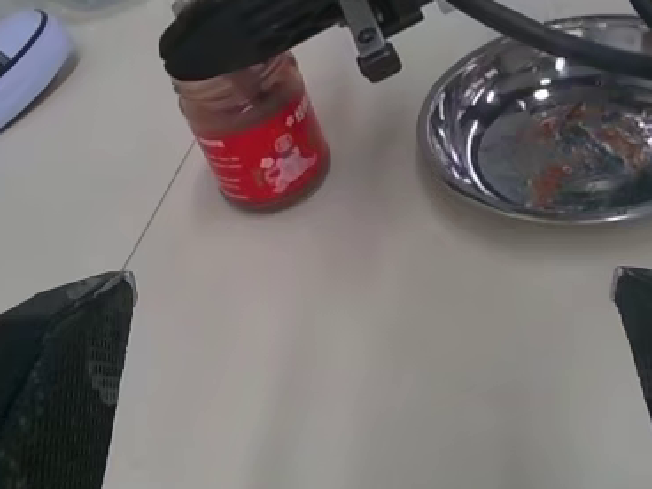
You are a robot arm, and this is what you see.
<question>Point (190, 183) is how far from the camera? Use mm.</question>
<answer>~391 mm</answer>
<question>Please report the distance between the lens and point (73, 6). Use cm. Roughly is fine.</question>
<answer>~61 cm</answer>
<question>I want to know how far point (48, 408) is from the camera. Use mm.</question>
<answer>~71 mm</answer>
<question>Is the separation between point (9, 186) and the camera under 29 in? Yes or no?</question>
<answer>yes</answer>
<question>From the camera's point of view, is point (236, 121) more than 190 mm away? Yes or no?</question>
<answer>yes</answer>
